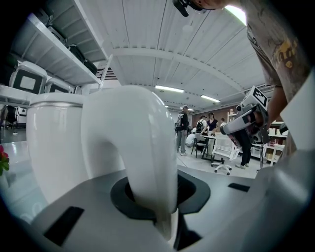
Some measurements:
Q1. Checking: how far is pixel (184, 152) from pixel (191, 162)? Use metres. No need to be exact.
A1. 0.69 m

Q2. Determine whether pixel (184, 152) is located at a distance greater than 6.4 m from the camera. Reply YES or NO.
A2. NO

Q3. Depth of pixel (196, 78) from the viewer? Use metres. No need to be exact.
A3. 2.39 m

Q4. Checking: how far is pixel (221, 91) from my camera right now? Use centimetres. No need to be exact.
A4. 273 cm

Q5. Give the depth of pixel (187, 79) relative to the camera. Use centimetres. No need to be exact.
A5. 264 cm

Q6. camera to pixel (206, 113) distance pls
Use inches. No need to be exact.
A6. 185 in

